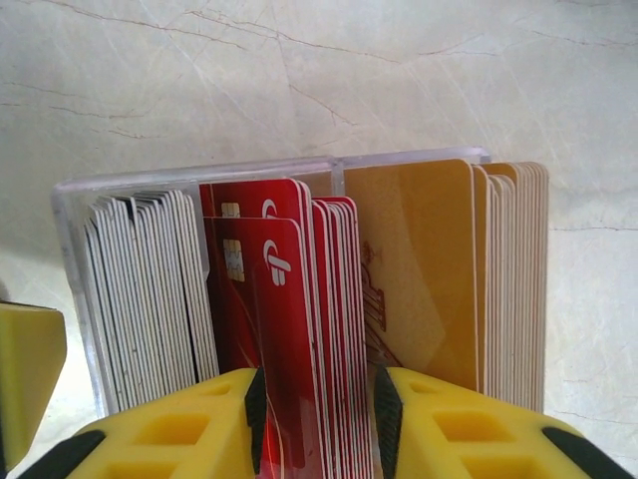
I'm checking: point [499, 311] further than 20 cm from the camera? no
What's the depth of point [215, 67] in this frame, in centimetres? 13.4 cm
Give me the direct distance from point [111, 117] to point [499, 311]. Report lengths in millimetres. 131 mm
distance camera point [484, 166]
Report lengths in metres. 0.073 m
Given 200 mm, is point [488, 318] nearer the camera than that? yes
